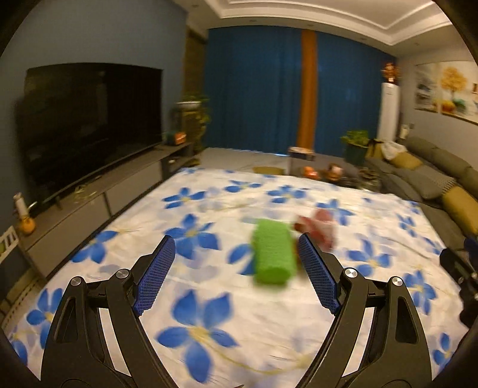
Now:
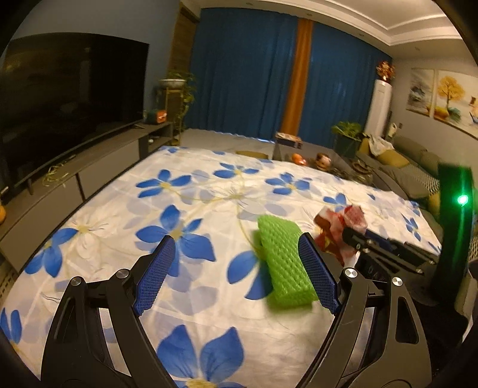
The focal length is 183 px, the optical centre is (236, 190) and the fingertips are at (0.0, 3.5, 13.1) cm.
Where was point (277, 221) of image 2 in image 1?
[270, 223]
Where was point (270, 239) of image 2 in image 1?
[262, 236]
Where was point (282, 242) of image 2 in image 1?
[271, 238]
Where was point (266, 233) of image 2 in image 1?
[259, 232]
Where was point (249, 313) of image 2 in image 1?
[240, 283]
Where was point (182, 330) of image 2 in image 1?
[192, 292]
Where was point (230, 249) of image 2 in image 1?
[232, 242]
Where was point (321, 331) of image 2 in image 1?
[295, 301]
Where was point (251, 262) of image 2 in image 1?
[247, 251]
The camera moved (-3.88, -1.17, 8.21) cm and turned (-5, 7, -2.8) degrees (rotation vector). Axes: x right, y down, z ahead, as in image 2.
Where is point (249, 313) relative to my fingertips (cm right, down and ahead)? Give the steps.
Match in image 1: (240, 283)
Lens distortion: too large to triangulate
Estimated depth ≈ 13.9 cm
Right of the camera ≈ 1.2 cm
Down from the camera ≈ 11.3 cm
From the fingertips = (right, down, depth) - fingertips = (1.2, 11.3, 13.9) - (0.0, 3.5, 13.1) = (1.2, 7.8, 0.8) cm
Between the fingers? no
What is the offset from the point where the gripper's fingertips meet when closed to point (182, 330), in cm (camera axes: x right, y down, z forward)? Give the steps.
Match in image 1: (192, 292)
Lens distortion: too large to triangulate
Estimated depth ≈ 11.4 cm
Right of the camera ≈ -4.5 cm
Down from the camera ≈ 11.8 cm
From the fingertips = (right, down, depth) - fingertips = (-4.5, 11.8, 11.4) - (0.0, 3.5, 13.1) = (-4.5, 8.3, -1.7) cm
Between the fingers? no
